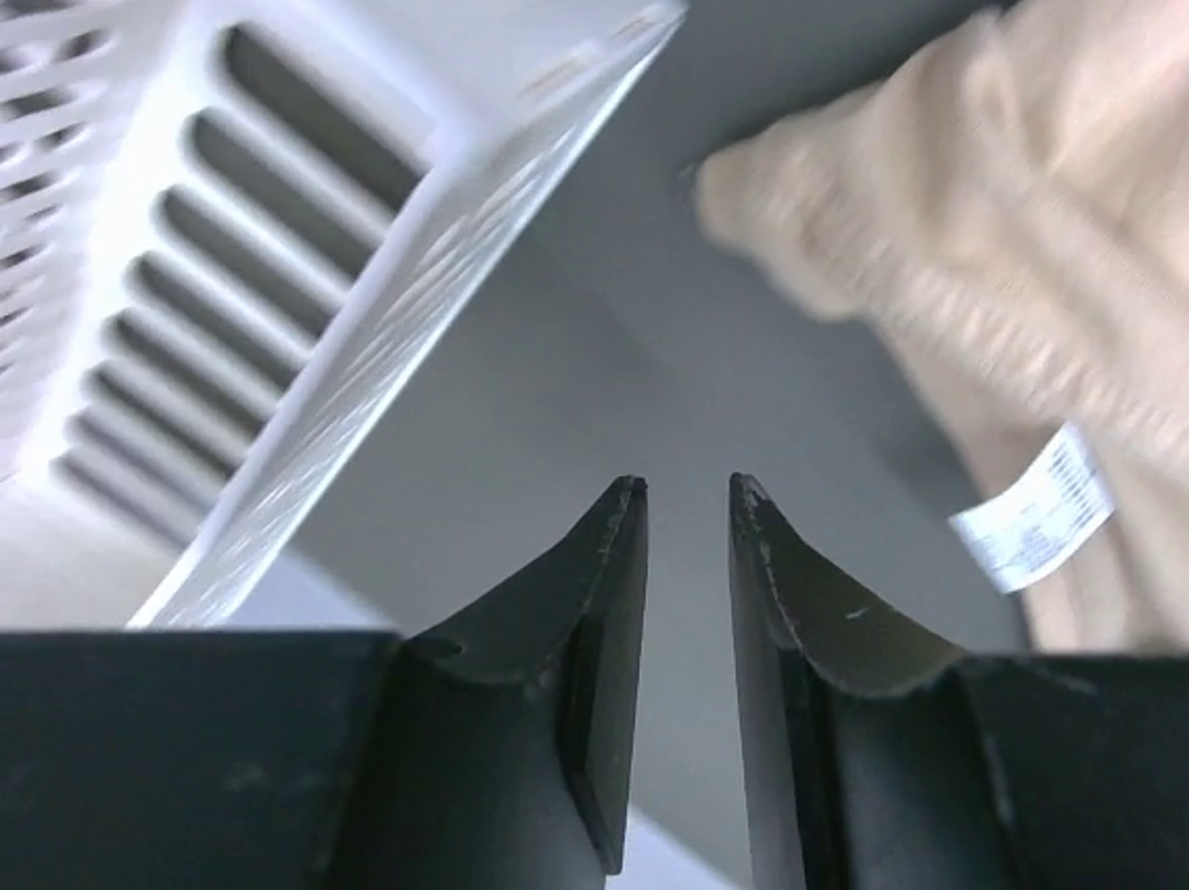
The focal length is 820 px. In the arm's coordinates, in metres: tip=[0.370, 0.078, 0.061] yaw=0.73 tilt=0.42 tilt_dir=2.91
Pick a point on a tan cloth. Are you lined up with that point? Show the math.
Tan cloth: at (1075, 214)
Where the gripper would land: (737, 371)
Error right in the picture ≈ 0.059 m
Error up in the picture ≈ 0.051 m
Picture right, in the arm's axes = (cos(yaw), sin(yaw)) = (cos(0.73), sin(0.73)) = (0.745, 0.667)
Picture up, in the arm's axes = (-sin(yaw), cos(yaw)) = (-0.667, 0.745)
Move = error right * picture right + error up * picture up = 0.059 * (0.745, 0.667) + 0.051 * (-0.667, 0.745) = (0.010, 0.077) m
Target = tip + move = (0.370, 0.078) + (0.010, 0.077) = (0.380, 0.155) m
Length of the move = sqrt(0.010^2 + 0.077^2) = 0.078 m
Lined up (within 0.02 m)? 0.078 >= 0.02, so no
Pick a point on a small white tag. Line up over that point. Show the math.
Small white tag: at (1029, 527)
Where the gripper would land: (737, 371)
Error right in the picture ≈ 0.069 m
Error up in the picture ≈ -0.027 m
Picture right, in the arm's axes = (cos(yaw), sin(yaw)) = (cos(0.73), sin(0.73)) = (0.745, 0.667)
Picture up, in the arm's axes = (-sin(yaw), cos(yaw)) = (-0.667, 0.745)
Move = error right * picture right + error up * picture up = 0.069 * (0.745, 0.667) + (-0.027) * (-0.667, 0.745) = (0.069, 0.026) m
Target = tip + move = (0.370, 0.078) + (0.069, 0.026) = (0.439, 0.104) m
Length of the move = sqrt(0.069^2 + 0.026^2) = 0.074 m
Lined up before moving (within 0.02 m)? 0.074 >= 0.02, so no
